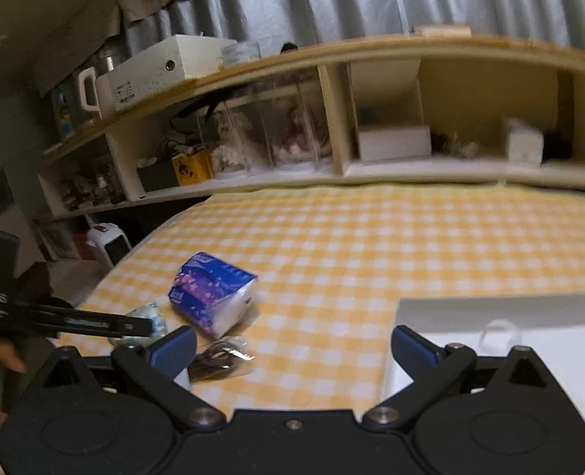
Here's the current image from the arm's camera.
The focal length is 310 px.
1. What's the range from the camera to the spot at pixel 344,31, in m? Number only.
0.730
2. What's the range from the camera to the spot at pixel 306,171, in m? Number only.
0.713
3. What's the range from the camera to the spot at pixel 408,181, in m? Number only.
0.600
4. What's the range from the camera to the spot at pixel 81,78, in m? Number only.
0.692
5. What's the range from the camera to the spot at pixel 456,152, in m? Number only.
0.625
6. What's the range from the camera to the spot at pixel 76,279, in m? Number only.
1.091
